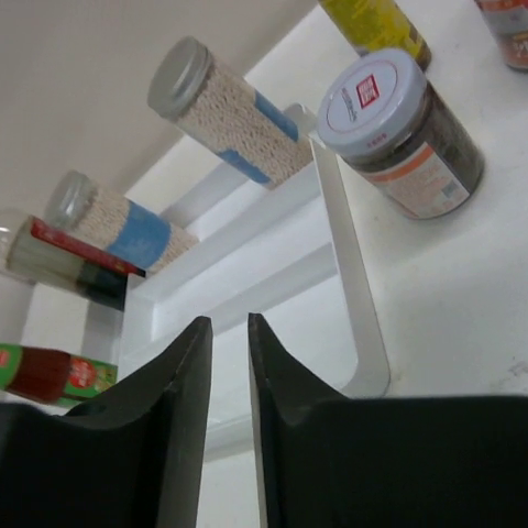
| the tall dark-liquid bottle located at x=23, y=249 side-to-side offset | 21.7 cm to the left |
| camera depth of the tall dark-liquid bottle located at x=23, y=249 | 43.6 cm |
